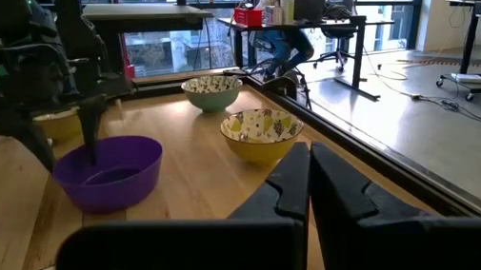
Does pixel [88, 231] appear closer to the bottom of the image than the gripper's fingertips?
Yes.
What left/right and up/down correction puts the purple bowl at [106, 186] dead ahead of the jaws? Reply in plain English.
For a straight-on approach to the purple bowl, shift the end effector 0.196 meters to the left and 0.141 meters down.
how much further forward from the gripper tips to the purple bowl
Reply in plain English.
The gripper's remaining advance to be level with the purple bowl is 0.177 meters.
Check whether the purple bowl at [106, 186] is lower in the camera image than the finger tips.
Yes.
